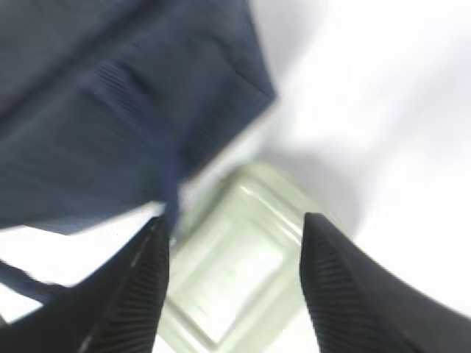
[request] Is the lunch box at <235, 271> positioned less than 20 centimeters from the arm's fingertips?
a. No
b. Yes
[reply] b
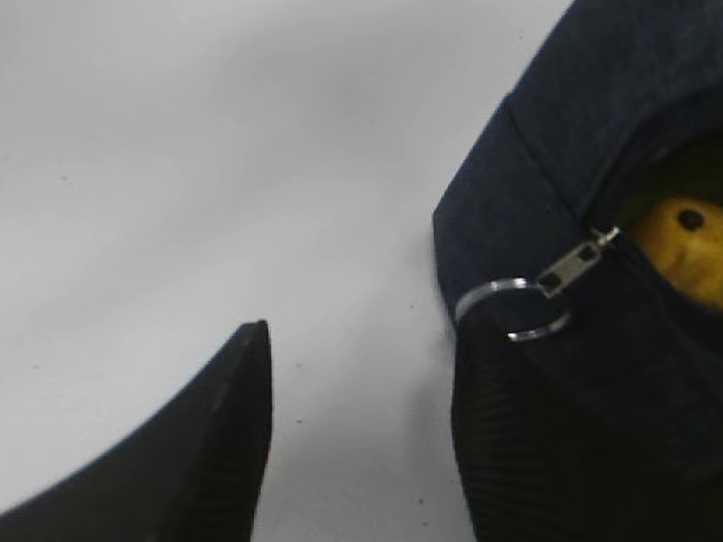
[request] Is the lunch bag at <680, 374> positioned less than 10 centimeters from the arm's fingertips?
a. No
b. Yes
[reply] b
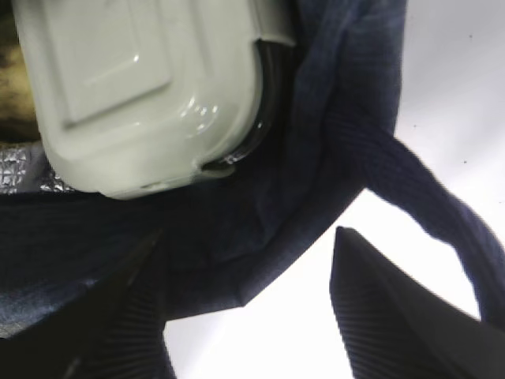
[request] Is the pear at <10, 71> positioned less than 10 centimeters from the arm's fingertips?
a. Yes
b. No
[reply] b
